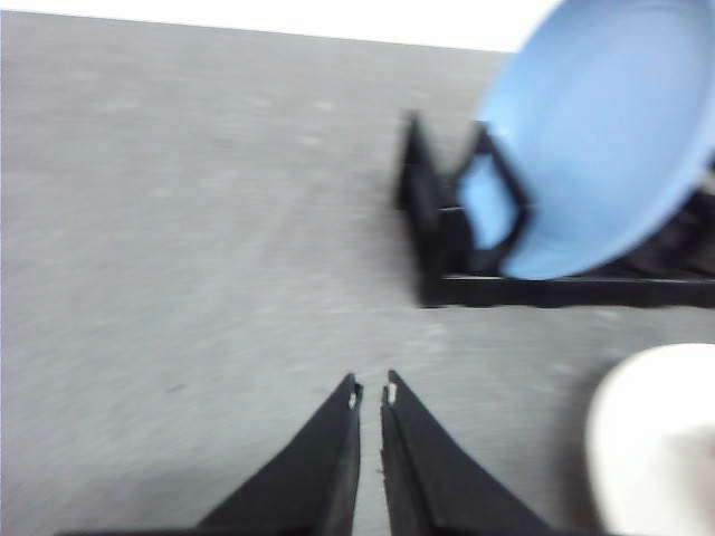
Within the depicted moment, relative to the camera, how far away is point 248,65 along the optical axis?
572 mm

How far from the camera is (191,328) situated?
0.29 metres

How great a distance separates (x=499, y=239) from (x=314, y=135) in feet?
0.73

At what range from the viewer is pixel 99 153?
411 mm

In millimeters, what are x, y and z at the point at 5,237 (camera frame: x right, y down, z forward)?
(-237, -20, 329)

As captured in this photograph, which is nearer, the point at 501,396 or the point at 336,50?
the point at 501,396

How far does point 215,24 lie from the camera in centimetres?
63.8

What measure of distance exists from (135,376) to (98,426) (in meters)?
0.03

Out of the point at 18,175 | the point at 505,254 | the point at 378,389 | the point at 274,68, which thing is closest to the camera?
the point at 378,389

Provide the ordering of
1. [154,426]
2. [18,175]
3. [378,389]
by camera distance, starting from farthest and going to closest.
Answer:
[18,175] > [378,389] > [154,426]

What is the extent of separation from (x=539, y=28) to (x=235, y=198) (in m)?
0.25

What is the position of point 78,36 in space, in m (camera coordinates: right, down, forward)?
(-0.331, -0.261, 0.575)

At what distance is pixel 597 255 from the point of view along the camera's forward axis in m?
0.27

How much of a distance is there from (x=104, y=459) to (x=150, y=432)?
0.070 feet

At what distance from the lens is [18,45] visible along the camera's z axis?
0.54 meters

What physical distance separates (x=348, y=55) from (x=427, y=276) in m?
0.42

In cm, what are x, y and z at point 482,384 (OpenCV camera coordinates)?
(6.2, 6.7, 28.9)

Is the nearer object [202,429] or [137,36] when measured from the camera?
[202,429]

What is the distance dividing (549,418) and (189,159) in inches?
13.13

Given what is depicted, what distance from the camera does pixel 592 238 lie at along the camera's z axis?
297mm

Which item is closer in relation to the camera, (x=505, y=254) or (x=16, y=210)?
(x=505, y=254)

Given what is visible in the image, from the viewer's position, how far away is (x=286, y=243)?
14.08 inches

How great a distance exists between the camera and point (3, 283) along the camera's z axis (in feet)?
0.99
